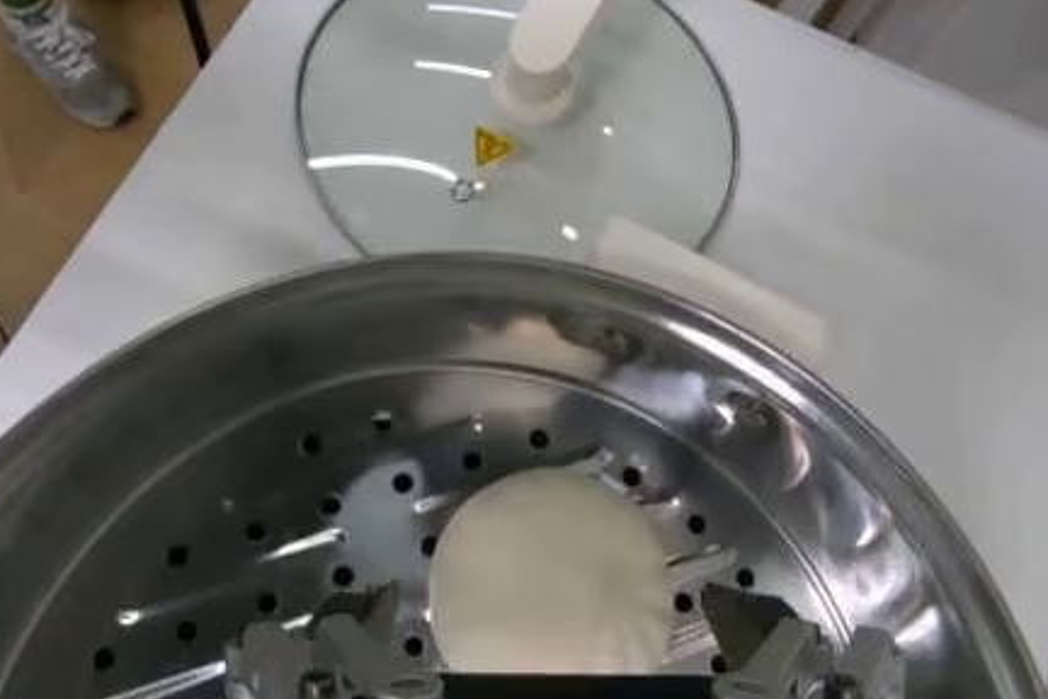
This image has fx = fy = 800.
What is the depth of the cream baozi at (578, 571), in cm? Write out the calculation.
True span ≈ 7.1 cm
Opposite edges: (430, 571), (670, 571)
Apparent span = 670 − 430 = 240 px
Depth = focal length × true span ÷ apparent span = 800 × 7.1 ÷ 240 = 23.7 cm
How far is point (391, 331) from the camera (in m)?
0.237
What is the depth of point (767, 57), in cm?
55.9
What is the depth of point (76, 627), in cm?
23.6
